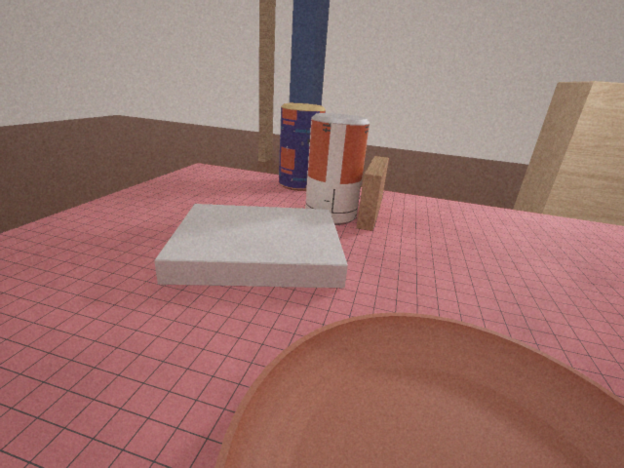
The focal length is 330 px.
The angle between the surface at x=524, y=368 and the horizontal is 41°.
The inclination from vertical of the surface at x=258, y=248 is 90°.
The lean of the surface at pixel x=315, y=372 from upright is 60°.
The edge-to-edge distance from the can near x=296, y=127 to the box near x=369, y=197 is 3.3 in.
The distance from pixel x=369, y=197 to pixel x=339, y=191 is 1.3 in.
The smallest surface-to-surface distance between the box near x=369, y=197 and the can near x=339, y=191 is 0.2 in.
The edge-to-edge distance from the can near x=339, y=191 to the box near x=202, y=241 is 0.2 in.
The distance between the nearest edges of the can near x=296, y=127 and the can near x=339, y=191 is 2.6 in.
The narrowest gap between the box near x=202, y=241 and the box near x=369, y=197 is 1.3 in.
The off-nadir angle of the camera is 65°.
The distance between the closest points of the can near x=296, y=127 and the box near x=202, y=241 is 5.1 in.
